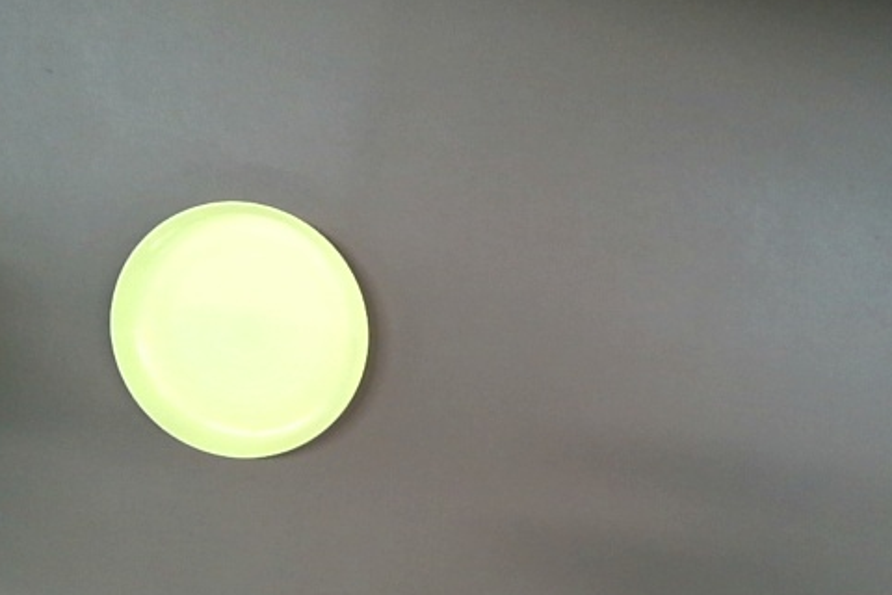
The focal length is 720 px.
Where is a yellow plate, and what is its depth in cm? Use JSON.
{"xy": [238, 304], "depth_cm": 51.9}
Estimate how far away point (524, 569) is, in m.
0.553
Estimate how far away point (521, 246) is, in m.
0.516
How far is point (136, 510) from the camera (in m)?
0.545
